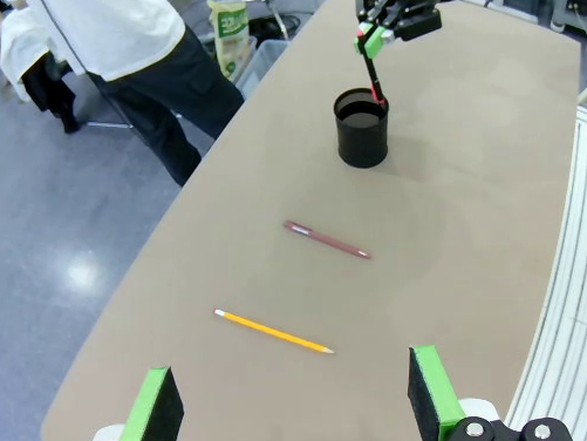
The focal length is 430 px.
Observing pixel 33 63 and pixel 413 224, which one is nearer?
pixel 413 224

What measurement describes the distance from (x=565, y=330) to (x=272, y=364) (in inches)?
20.10

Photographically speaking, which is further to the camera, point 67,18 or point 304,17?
point 304,17

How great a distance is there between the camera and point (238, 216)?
2.216ft

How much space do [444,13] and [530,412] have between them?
32.80 inches

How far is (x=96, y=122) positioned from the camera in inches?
90.06

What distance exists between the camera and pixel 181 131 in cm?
155.2

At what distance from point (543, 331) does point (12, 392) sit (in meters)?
2.081

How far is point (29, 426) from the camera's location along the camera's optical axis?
148.4 cm

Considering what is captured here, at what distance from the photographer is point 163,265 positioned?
654 millimetres

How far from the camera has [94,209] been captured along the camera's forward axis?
1984mm

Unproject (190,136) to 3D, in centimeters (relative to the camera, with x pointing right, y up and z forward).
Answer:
(-51.0, 42.1, 205.0)

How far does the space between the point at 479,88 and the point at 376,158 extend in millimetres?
276

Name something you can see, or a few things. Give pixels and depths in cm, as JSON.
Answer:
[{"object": "tabletop", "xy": [461, 195], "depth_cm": 63.1}, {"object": "yellow pencil", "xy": [273, 331], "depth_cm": 57.2}]

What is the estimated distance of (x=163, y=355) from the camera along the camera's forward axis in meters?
0.581

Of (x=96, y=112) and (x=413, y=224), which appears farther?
(x=96, y=112)

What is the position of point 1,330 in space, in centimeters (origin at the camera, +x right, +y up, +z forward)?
(-147.4, -53.0, 174.0)

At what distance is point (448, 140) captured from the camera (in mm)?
684
